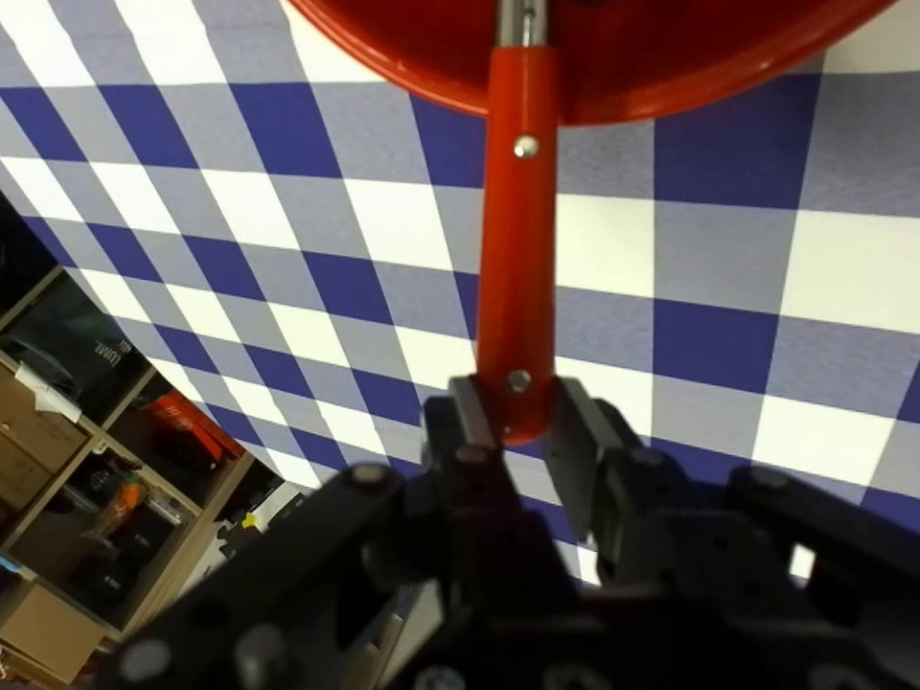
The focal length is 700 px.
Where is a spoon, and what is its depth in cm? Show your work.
Position in the image: (517, 240)
Opposite edges: (483, 220), (555, 223)
Apparent span = √((555 − 483)² + (223 − 220)²) = 72 px
Actual span ≈ 1.6 cm
Distance from the camera = focal length × actual span / apparent span = 700 × 1.6 / 72 = 15.6 cm
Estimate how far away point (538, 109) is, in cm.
15.1
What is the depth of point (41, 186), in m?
0.419
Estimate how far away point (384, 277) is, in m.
0.324
